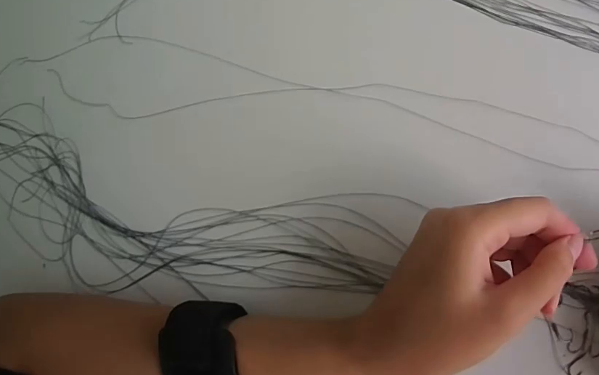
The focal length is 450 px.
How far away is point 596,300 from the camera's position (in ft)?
0.683

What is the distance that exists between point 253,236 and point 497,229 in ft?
0.430

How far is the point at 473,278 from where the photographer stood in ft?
0.529

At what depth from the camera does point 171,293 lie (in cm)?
24.3

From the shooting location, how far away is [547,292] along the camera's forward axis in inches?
6.10

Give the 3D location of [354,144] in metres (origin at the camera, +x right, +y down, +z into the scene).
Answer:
(0.030, -0.024, 0.244)

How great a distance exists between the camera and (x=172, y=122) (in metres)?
0.262

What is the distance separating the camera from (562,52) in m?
0.238

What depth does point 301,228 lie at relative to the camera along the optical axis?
0.243m

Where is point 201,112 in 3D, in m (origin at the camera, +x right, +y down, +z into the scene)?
(-0.060, -0.041, 0.261)

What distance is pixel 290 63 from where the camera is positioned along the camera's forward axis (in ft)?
0.851

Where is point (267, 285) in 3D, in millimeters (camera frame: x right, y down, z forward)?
(-19, 53, 240)

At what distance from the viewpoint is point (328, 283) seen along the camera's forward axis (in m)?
0.236
